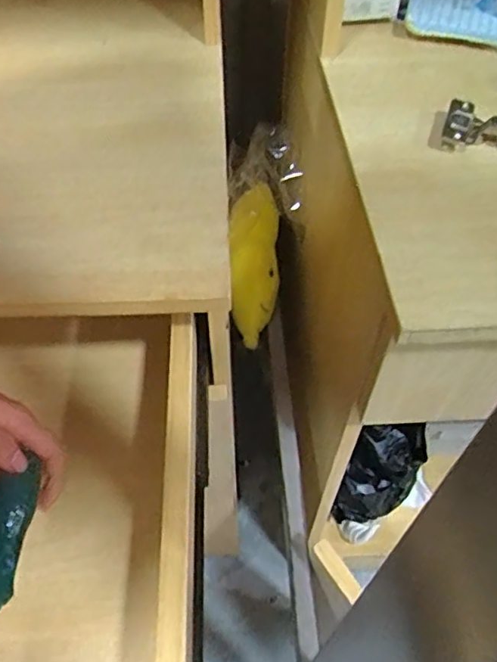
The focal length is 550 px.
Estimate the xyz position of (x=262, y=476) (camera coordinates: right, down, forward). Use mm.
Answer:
(27, 276, 1065)

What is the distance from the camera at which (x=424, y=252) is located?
0.403m

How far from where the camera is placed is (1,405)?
1.222ft

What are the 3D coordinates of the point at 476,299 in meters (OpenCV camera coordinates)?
(0.154, -0.021, 0.379)

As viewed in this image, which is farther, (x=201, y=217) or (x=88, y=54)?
(x=88, y=54)

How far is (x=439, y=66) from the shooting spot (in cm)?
57.4

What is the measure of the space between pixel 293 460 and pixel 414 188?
334 mm

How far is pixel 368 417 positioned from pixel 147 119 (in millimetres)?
339

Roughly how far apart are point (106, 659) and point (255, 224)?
51.7 cm

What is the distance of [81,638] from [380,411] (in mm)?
292

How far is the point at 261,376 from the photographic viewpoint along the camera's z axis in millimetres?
1128

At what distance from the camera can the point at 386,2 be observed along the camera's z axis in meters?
0.606

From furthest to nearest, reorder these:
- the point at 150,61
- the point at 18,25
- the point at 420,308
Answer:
the point at 18,25
the point at 150,61
the point at 420,308

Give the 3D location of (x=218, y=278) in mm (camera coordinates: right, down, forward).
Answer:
(-20, -36, 382)

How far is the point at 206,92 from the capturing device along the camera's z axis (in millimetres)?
531

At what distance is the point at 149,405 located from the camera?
0.490 metres

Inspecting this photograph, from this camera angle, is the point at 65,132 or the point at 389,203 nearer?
the point at 389,203

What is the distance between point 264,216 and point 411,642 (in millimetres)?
538

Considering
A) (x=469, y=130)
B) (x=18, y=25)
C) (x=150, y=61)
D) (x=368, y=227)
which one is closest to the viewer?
(x=368, y=227)

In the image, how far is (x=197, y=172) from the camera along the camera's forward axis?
464mm

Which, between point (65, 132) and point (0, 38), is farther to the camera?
point (0, 38)

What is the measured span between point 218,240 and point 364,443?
53.1cm

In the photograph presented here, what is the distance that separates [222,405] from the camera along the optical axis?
62.5 cm
